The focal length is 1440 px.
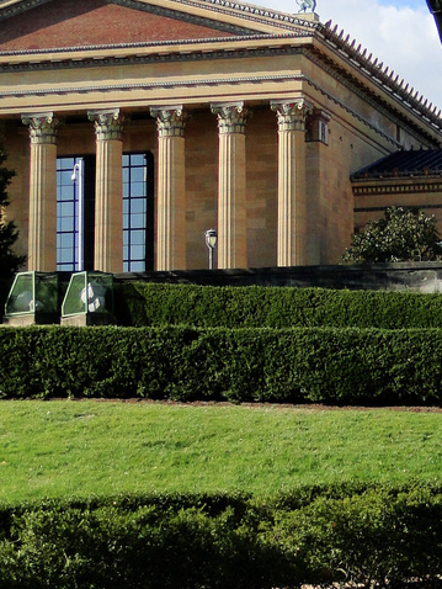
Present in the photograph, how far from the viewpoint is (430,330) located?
26.4 meters

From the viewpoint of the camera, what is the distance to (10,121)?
5762 cm

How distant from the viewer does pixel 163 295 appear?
3539 cm

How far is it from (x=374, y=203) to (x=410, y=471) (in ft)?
123

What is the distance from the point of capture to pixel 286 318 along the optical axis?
32.8 metres

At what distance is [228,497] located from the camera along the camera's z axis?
46.6 feet

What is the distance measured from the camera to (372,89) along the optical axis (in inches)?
2356

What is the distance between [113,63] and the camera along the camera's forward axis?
54.6m

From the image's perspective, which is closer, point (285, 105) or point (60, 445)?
point (60, 445)

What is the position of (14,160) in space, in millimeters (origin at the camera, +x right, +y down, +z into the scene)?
(-8336, -5378, 59528)

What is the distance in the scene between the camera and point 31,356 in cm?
2852

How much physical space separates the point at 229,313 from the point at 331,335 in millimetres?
7438

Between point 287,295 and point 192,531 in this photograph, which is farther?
point 287,295

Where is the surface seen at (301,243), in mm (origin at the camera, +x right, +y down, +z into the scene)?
(2914, -1858, 52509)

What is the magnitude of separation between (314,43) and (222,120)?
439 centimetres

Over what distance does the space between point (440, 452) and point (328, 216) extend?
33233 mm

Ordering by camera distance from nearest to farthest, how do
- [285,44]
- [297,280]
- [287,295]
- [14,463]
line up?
[14,463] → [287,295] → [297,280] → [285,44]

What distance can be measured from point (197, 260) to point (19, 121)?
29.1 feet

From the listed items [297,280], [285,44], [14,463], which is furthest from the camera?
[285,44]

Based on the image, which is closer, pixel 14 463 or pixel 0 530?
pixel 0 530

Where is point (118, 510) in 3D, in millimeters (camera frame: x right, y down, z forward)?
(-961, 2032, 13552)

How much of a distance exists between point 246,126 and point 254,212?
11.0ft

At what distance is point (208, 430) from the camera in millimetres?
23646
